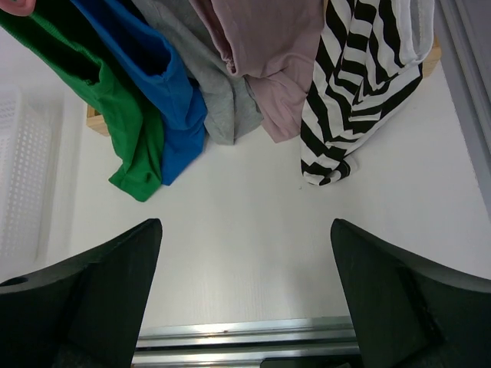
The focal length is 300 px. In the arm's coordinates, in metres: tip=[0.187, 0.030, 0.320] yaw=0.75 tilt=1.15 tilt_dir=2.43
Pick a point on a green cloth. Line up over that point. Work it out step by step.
Green cloth: pixel (57, 32)
Spot straight below the gripper: (298, 254)
Error right in the image ≈ -0.169 m
Error up in the image ≈ 0.174 m
Image right, in the arm's axes = (cos(yaw), sin(yaw)) = (cos(0.75), sin(0.75)) = (0.732, 0.682)
Image up, in the arm's axes = (-sin(yaw), cos(yaw)) = (-0.682, 0.732)
Move = error right · image right + error up · image up = -0.169 · (0.732, 0.682) + 0.174 · (-0.682, 0.732) = (-0.242, 0.012) m
Goal = tip + move = (0.187, 0.030) + (-0.242, 0.012) = (-0.055, 0.042) m
Distance to move = √((-0.242)² + 0.012²) = 0.242 m
Already lined up (within 0.02 m)? 0.242 ≥ 0.02, so no
